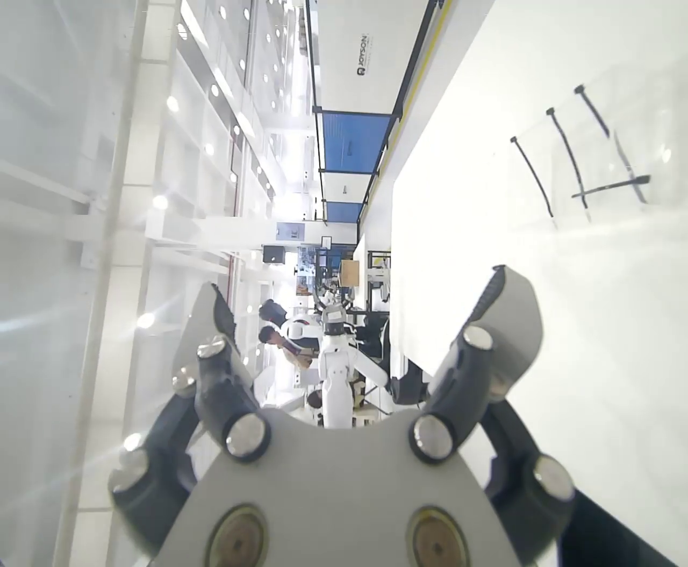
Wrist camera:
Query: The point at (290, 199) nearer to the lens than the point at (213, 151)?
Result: No
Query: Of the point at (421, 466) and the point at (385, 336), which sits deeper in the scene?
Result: point at (385, 336)
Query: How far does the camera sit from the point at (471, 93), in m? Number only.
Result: 0.40
